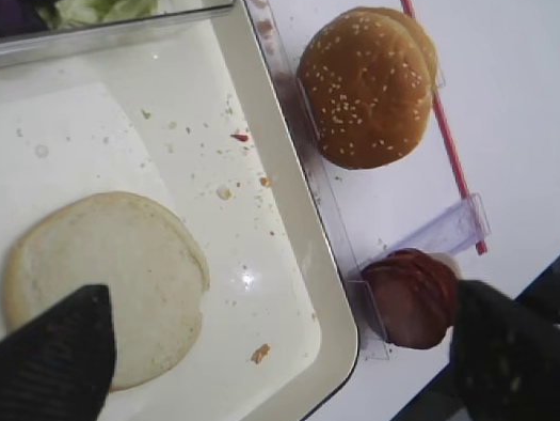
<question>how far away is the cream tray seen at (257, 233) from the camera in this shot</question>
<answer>~31.1 centimeters</answer>
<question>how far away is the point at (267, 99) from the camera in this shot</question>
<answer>~30.1 centimeters</answer>
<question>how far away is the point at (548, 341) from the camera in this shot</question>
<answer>~8.8 centimeters</answer>
